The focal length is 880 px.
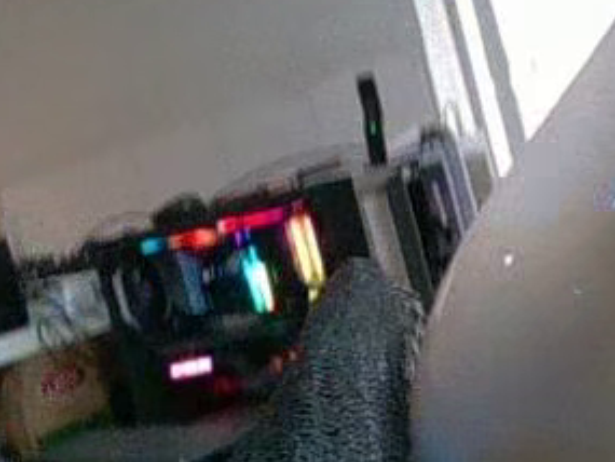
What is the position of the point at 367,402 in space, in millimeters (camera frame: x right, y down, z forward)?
(5, 13, 65)

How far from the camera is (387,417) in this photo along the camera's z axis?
0.065m

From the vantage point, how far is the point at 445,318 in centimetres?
6.8

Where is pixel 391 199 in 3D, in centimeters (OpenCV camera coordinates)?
(11.1, -4.0, 113.3)

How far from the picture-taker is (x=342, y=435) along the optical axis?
62 millimetres

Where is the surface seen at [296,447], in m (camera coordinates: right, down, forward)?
(-0.001, 0.015, 0.061)

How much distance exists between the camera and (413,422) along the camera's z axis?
67 millimetres

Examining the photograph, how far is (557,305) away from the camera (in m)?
0.060

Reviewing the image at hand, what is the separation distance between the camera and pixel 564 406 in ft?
0.198

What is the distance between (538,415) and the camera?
6.1 cm

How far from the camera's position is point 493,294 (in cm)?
6.3

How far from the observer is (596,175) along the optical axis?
0.192ft
